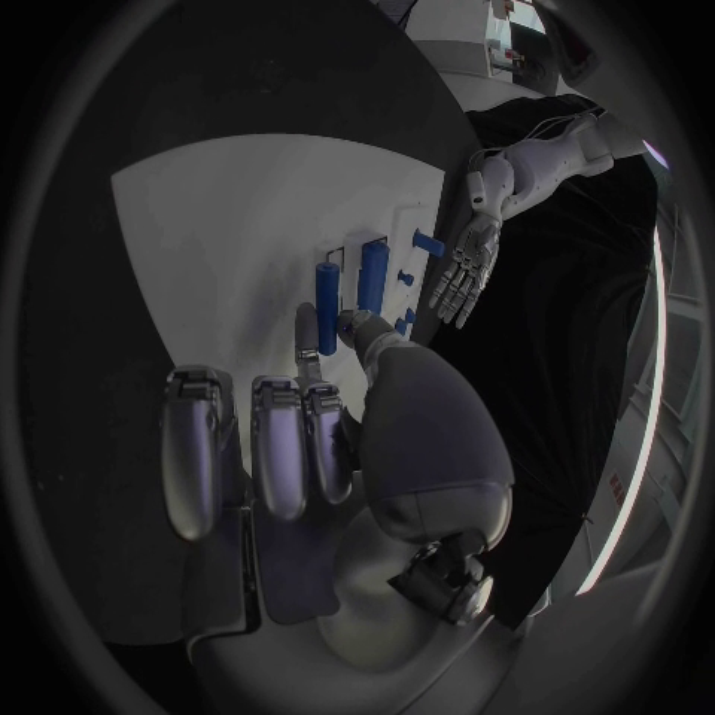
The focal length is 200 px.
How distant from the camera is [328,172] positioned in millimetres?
121

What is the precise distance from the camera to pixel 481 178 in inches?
11.86

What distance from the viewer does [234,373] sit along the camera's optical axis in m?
0.126

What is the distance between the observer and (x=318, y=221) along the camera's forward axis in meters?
0.133

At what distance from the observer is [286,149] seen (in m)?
0.092

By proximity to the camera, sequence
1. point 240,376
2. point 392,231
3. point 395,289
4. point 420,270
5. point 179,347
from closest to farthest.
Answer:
point 179,347 < point 240,376 < point 392,231 < point 395,289 < point 420,270

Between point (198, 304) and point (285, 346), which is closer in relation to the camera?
point (198, 304)

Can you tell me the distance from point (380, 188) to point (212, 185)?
15.2 cm

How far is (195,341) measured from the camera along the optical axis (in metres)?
0.096

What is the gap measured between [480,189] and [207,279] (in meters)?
0.467

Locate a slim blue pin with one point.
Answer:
(326, 309)

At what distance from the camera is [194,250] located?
78mm

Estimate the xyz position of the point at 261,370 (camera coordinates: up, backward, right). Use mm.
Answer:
(-8, -146, -71)

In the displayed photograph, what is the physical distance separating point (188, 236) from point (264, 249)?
0.047m

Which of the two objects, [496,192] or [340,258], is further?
[496,192]

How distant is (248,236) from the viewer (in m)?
0.099

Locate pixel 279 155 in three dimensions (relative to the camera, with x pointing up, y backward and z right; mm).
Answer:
(95, -91, -43)

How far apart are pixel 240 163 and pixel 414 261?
0.889 feet
